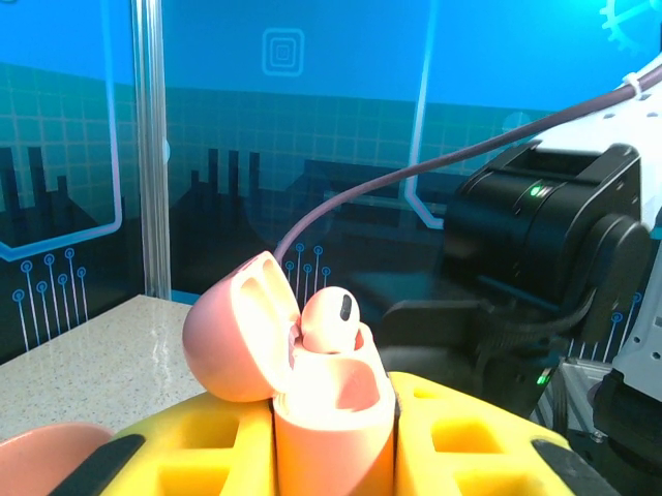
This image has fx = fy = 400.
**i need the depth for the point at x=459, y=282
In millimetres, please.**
197 mm

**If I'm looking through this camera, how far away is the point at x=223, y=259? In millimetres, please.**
824 mm

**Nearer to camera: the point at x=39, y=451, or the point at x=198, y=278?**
the point at x=39, y=451

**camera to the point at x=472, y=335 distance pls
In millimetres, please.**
167 mm

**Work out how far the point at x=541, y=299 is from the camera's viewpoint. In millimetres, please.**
170 mm

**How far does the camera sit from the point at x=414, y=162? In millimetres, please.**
685 mm

